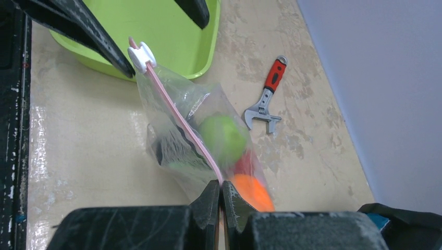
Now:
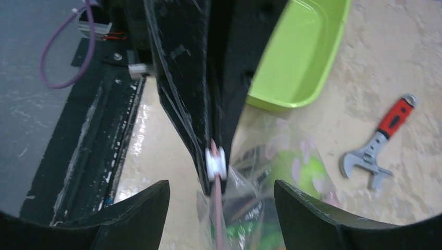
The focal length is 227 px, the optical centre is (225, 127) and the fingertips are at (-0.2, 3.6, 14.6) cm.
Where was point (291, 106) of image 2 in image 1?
[194, 76]
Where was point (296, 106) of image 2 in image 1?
[198, 75]
